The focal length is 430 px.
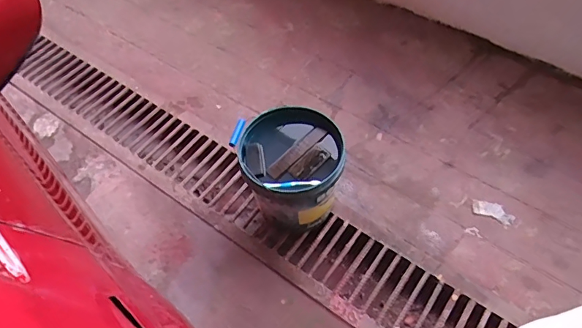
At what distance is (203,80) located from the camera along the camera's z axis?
203.3 centimetres

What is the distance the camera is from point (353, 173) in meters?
1.61

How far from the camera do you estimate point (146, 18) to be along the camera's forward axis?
2.35m

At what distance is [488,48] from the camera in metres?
2.09

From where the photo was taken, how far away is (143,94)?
6.487 ft

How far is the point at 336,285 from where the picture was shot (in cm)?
150.6

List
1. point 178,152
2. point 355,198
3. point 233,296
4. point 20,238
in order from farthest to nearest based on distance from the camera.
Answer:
point 178,152, point 355,198, point 233,296, point 20,238

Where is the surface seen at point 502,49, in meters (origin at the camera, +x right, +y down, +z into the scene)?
(1.027, -0.555, 2.105)

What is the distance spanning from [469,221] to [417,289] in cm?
29.7

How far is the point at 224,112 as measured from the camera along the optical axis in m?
1.86

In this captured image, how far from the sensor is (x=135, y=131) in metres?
1.93

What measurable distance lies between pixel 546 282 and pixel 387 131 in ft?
2.48

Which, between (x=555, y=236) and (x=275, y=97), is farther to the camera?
(x=275, y=97)

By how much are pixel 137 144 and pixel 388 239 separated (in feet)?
3.77

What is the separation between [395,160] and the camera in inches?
63.98

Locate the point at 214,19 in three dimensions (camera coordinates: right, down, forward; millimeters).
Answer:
(-400, -756, 2273)

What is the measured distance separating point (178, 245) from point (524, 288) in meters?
1.12

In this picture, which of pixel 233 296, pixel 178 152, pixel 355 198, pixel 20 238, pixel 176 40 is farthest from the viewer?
pixel 176 40

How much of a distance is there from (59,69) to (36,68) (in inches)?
4.59

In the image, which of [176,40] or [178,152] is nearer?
[178,152]

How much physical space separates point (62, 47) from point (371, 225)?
5.961ft

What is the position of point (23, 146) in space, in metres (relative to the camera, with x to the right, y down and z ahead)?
(-0.628, -0.040, 1.018)

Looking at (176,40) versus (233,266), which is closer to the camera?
(233,266)
